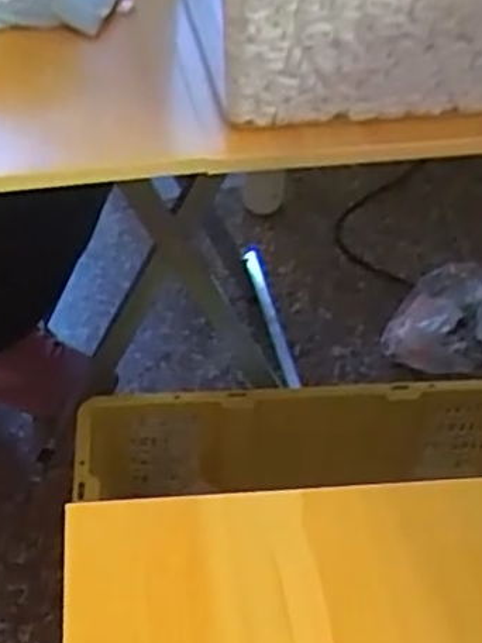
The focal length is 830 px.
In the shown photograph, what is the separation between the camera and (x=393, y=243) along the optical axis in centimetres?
140.9

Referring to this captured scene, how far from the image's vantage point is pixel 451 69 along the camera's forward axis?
2.005ft

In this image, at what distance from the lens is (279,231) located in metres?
1.473

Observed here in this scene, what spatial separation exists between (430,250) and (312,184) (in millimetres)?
214

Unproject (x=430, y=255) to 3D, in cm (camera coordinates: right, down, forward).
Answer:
(29.3, -9.5, 134.0)

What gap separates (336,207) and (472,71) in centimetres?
80.0

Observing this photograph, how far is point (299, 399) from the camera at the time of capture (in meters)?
0.815

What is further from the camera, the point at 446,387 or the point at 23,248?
the point at 446,387

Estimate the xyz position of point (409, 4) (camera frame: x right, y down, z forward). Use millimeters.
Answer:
(104, -194, 563)

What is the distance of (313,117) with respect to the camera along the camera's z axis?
0.609 m

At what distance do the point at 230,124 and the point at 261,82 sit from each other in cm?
3.7

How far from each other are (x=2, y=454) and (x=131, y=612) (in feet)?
2.458

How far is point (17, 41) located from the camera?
27.43 inches

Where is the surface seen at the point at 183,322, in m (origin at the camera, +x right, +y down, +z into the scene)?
(-0.085, 0.005, 1.233)

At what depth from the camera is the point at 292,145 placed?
1.977 ft

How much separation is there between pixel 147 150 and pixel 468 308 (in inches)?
27.77

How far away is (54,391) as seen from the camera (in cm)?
98.8

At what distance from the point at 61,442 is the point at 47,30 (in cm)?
49.9

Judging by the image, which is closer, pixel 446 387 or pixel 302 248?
pixel 446 387

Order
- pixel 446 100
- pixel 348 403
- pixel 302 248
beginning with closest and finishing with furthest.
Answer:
pixel 446 100
pixel 348 403
pixel 302 248

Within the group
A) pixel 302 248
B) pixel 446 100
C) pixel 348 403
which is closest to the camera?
pixel 446 100

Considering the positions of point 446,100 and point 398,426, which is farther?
point 398,426

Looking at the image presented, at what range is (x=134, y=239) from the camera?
52.71 inches
